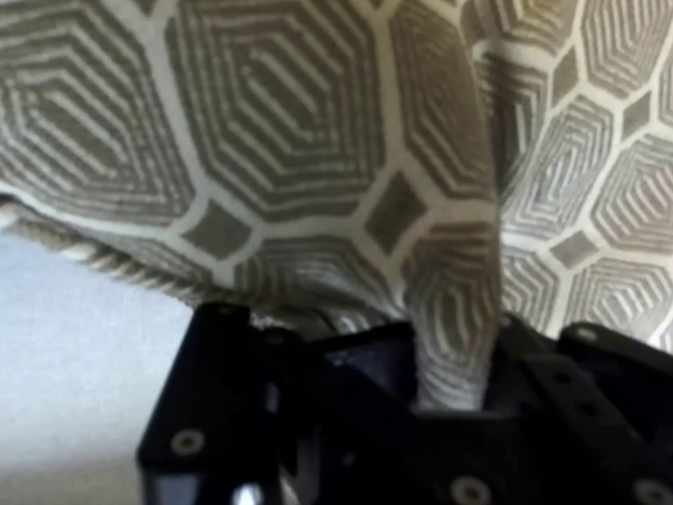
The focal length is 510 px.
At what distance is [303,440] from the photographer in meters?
0.094

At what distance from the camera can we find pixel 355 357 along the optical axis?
0.377ft

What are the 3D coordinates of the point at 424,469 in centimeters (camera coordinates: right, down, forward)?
(1.2, 3.1, 7.3)

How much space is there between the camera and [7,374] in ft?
1.139

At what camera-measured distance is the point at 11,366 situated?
13.57 inches

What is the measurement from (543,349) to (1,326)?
1.131ft

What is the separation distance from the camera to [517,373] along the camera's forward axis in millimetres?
105

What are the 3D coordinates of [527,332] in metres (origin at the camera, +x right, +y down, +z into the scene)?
(0.047, 0.019, 0.126)

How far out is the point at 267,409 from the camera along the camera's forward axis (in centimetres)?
9.6

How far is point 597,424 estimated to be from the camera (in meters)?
0.085

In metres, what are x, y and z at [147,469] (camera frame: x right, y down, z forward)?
(-0.029, 0.033, 0.078)

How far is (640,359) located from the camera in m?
0.112

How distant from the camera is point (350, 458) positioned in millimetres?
82
